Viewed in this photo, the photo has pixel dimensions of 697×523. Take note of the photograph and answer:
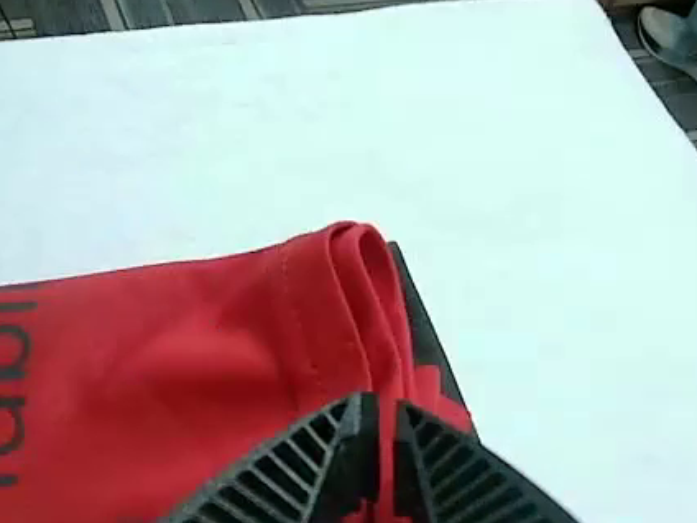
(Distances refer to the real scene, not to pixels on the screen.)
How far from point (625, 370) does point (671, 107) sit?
1407 mm

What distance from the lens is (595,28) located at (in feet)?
1.219

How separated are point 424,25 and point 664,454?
0.218m

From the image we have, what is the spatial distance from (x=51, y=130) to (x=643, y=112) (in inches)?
10.00

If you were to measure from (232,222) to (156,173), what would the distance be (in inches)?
1.33

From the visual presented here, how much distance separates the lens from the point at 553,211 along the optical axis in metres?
0.302

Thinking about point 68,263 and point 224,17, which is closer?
point 68,263

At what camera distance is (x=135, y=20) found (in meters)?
1.376

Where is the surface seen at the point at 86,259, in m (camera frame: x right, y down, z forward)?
(-0.086, 0.000, 0.257)

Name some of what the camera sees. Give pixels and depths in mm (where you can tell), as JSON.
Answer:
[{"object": "red shirt", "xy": [129, 388], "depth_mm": 192}, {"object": "dark shirt", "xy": [423, 331]}]

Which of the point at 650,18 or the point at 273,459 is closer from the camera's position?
the point at 273,459

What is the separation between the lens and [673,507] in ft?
0.779

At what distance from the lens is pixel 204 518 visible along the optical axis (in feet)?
0.321

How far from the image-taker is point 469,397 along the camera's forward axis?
0.813 feet

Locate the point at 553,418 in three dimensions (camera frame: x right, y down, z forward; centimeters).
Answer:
(7.1, 5.4, 24.9)

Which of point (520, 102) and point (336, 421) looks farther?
point (520, 102)

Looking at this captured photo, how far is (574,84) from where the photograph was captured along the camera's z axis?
0.347m

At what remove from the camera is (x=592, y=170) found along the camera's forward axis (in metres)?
0.318
